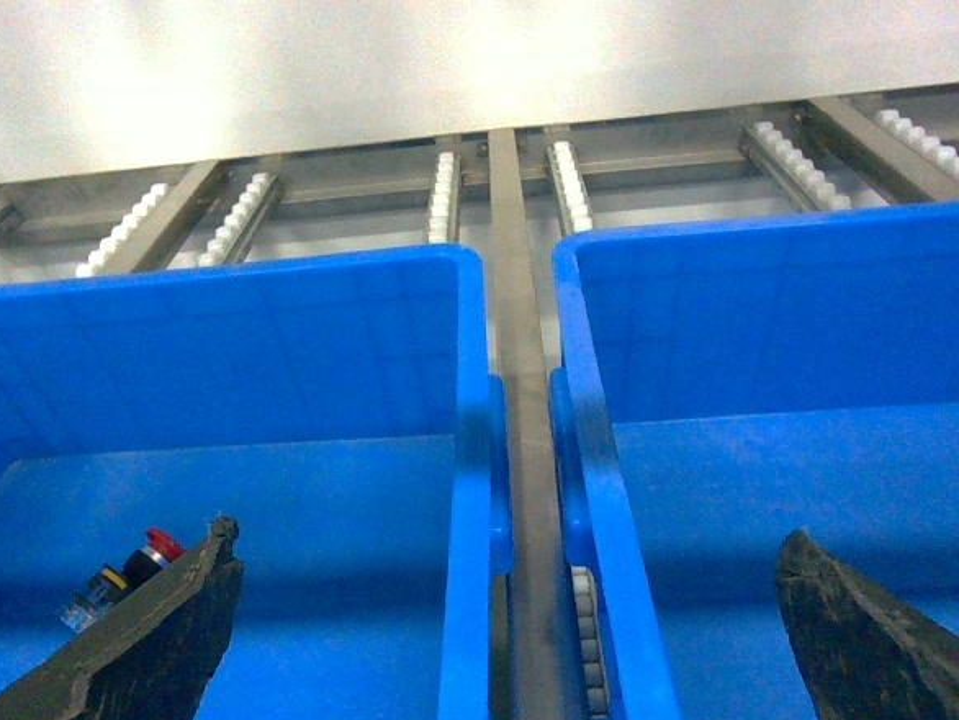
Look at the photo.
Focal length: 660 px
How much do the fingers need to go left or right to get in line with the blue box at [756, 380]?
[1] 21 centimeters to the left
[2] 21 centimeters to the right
[2] 21 centimeters to the right
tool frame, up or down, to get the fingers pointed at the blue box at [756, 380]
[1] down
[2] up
[1] down
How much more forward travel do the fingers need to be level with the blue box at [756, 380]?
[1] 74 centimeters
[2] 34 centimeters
[2] 34 centimeters
